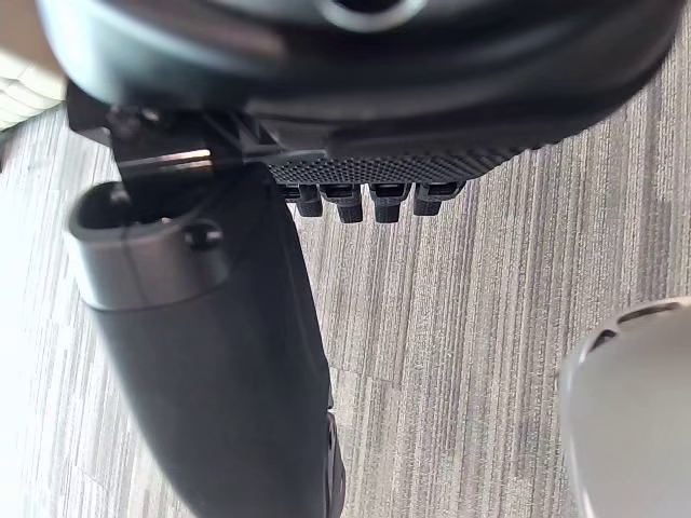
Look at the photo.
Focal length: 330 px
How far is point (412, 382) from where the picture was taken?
I'd estimate 25.5 inches.

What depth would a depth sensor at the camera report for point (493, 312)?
About 23.3 inches from the camera.

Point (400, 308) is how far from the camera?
26.6 inches, roughly.

